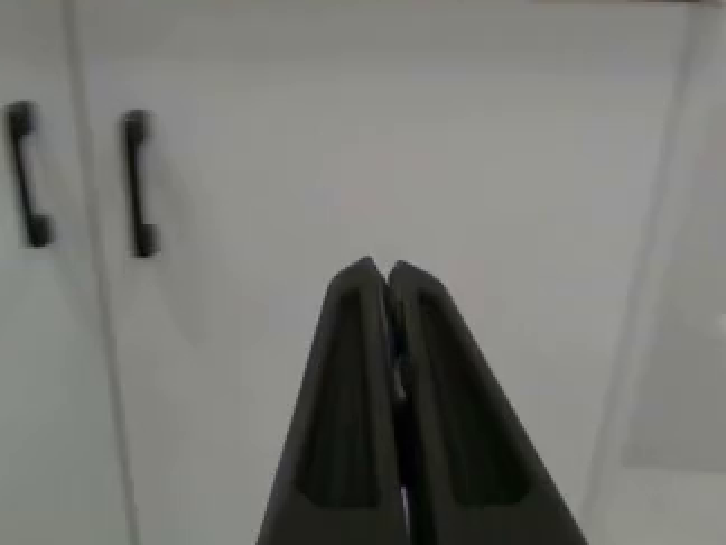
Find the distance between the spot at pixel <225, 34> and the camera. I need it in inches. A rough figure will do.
18 in.
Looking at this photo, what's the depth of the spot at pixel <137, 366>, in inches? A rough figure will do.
22 in.
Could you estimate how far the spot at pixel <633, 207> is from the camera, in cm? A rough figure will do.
48 cm.
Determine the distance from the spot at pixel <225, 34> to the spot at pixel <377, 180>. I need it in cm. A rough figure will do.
13 cm.
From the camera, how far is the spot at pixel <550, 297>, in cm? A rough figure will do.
51 cm.
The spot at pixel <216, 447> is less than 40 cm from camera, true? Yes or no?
No.
